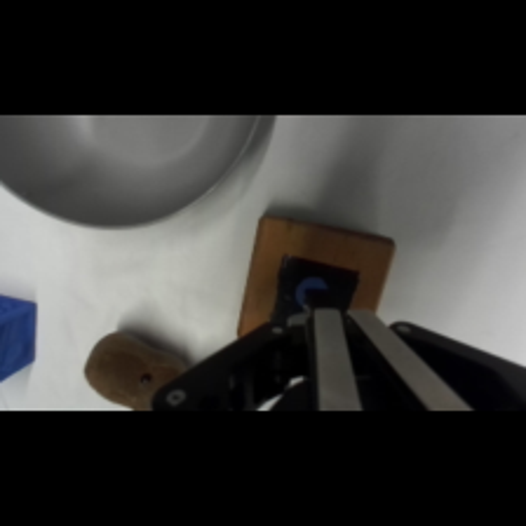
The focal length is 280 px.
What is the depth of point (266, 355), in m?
0.105
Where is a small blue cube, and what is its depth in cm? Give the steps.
Pixel: (17, 318)
Endpoints: (18, 301), (18, 369)
Size in the image = 369 - 301 = 68 px
Physical size ≈ 5.7 cm
Distance from the camera = focal length × physical size / size in the image = 280 × 5.7 / 68 = 23.5 cm
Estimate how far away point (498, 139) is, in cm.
19.4
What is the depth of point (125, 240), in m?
0.223
